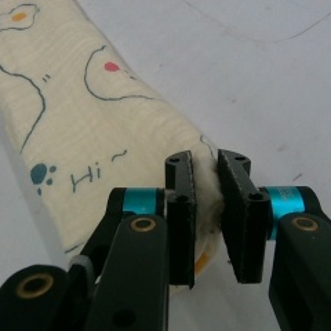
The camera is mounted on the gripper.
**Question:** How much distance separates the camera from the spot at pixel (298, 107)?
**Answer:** 136 millimeters

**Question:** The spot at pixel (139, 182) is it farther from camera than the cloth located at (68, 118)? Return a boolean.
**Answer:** false

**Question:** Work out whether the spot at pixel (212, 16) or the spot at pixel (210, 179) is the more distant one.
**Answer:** the spot at pixel (212, 16)

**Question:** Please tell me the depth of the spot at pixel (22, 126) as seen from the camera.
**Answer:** 174 millimeters

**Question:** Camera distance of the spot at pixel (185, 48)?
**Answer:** 171 millimeters

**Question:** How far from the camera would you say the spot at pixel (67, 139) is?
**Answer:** 159 millimeters

